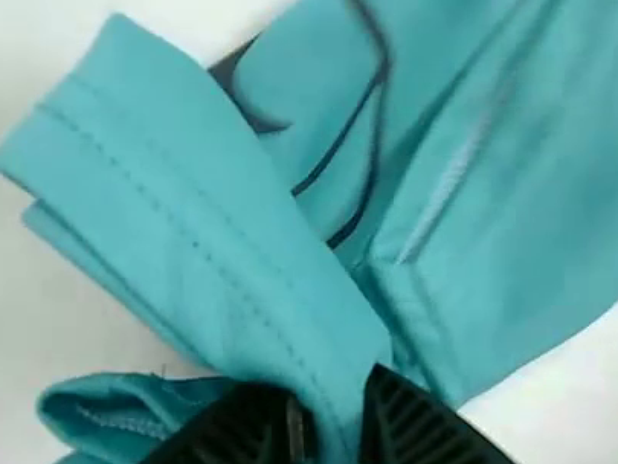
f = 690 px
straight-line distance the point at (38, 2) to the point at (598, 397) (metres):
0.211
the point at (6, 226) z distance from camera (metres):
0.227
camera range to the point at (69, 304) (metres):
0.231
